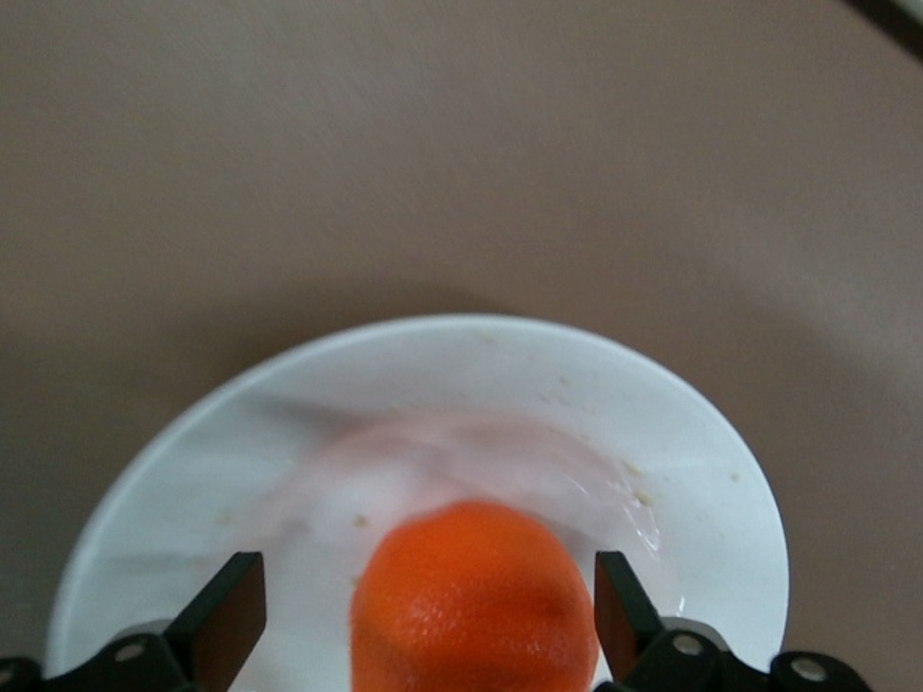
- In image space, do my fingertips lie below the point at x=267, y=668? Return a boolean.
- False
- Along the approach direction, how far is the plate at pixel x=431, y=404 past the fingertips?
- ~0.7 cm
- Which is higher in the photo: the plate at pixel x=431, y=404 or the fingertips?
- The plate at pixel x=431, y=404
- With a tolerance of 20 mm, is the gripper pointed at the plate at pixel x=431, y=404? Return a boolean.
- False
